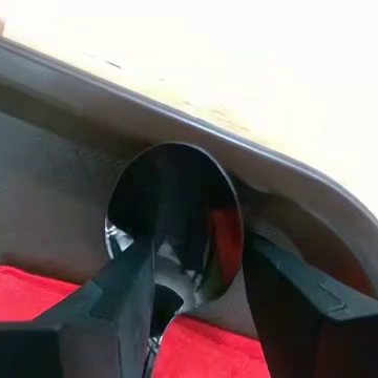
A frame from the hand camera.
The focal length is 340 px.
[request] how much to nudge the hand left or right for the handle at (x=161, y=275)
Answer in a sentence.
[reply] With respect to the gripper tips, the lateral displacement of the handle at (x=161, y=275) is 12 mm left.
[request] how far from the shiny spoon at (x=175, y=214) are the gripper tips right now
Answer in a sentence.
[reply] The shiny spoon at (x=175, y=214) is located 18 mm from the end effector's fingertips.
